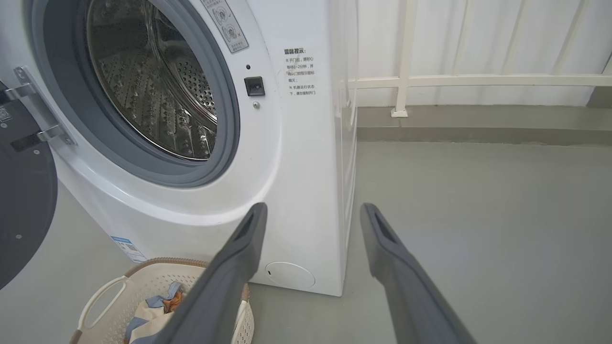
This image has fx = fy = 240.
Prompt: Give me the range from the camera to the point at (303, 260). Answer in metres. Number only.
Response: 0.42

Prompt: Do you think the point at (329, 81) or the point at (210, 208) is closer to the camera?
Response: point at (329, 81)

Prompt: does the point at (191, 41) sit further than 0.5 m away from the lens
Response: no

